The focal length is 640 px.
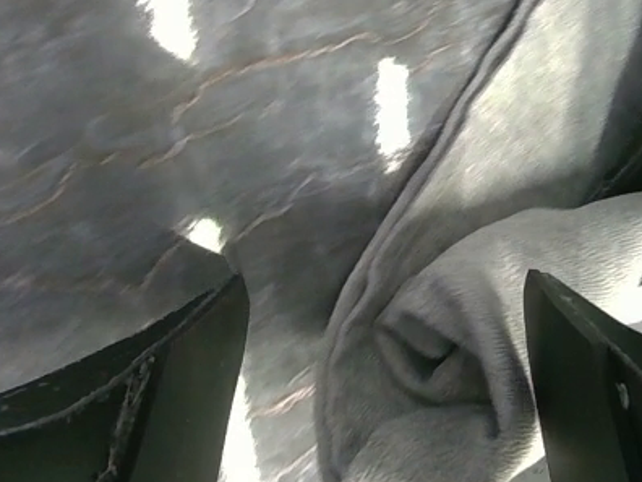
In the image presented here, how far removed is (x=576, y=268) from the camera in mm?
173

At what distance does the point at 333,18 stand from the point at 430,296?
75 millimetres

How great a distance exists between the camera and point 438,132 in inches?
6.67

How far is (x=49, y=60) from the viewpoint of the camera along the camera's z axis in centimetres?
11.5

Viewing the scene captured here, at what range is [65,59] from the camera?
0.12 m

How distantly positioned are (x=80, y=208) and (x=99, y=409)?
2.33 inches

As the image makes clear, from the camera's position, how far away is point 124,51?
121 millimetres

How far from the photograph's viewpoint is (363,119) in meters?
0.15

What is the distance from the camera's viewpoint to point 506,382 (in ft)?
0.50

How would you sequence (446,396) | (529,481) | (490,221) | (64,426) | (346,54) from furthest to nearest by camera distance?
(529,481)
(490,221)
(446,396)
(346,54)
(64,426)

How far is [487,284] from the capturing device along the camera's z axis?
0.530 ft

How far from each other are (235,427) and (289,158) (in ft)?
0.25

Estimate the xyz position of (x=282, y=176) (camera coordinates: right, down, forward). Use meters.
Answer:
(-0.009, -0.015, 0.150)

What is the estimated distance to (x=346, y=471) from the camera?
152 mm

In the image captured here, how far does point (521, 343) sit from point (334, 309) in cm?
5.1

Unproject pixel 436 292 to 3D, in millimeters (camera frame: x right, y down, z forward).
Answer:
(31, 14, 167)

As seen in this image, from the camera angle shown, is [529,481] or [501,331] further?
[529,481]

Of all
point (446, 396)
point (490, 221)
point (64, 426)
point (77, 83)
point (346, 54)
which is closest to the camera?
point (64, 426)

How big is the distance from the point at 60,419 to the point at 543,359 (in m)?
0.09

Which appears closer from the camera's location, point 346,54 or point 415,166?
point 346,54

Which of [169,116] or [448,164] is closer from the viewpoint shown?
[169,116]

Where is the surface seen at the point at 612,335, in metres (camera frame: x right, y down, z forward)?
(0.047, 0.015, 0.100)

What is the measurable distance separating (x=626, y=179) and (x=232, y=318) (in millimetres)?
142
